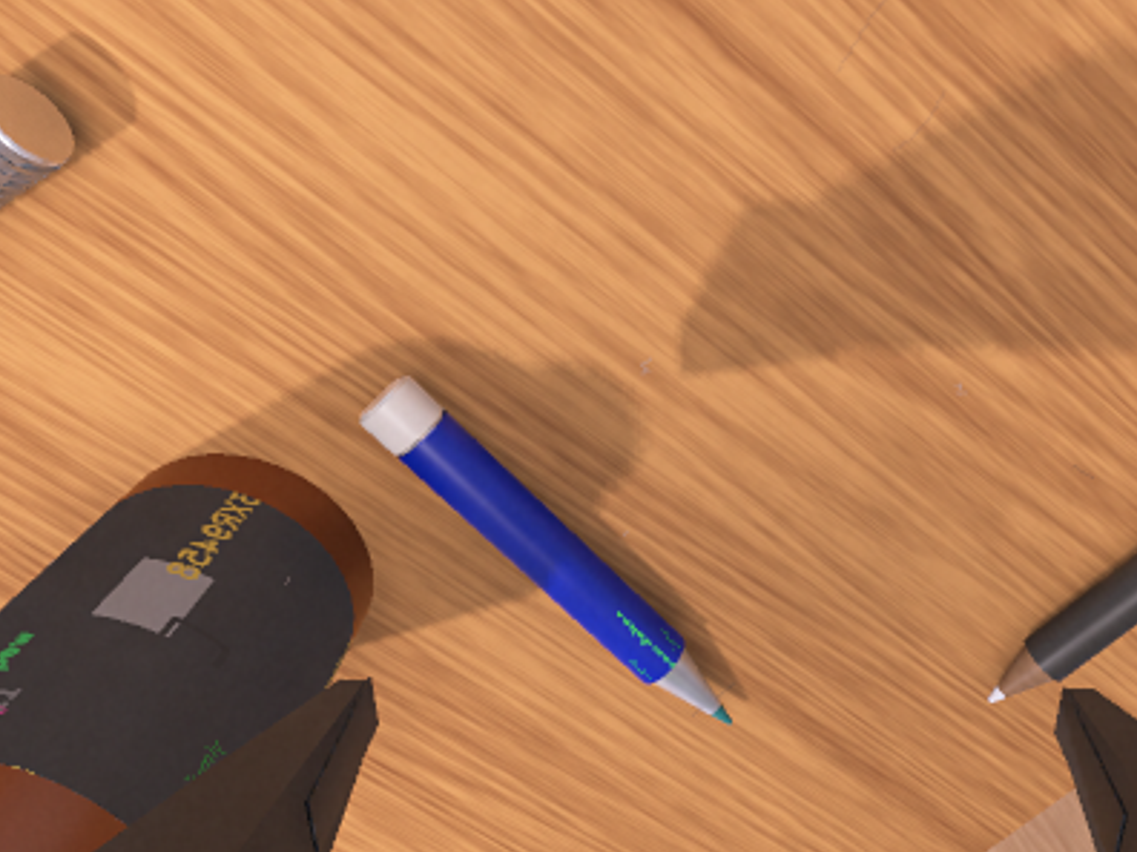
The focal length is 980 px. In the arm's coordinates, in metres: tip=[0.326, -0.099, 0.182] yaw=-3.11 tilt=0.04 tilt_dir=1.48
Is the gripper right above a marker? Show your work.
Marker: pixel (535, 540)
Spot straight below the gripper: (719, 445)
Error right in the picture ≈ -0.043 m
Error up in the picture ≈ -0.019 m
Picture right, in the arm's axes = (cos(yaw), sin(yaw)) = (cos(-3.11), sin(-3.11)) = (-1.000, -0.032)
Picture up, in the arm's axes = (-sin(yaw), cos(yaw)) = (0.032, -1.000)
Move = error right * picture right + error up * picture up = -0.043 * (-1.000, -0.032) + (-0.019) * (0.032, -1.000) = (0.042, 0.020) m
New position = tip + move = (0.326, -0.099) + (0.042, 0.020) = (0.368, -0.079) m
Length of the move = sqrt(0.042^2 + 0.020^2) = 0.047 m
Lined up (within 0.02 m)? 0.047 >= 0.02, so no
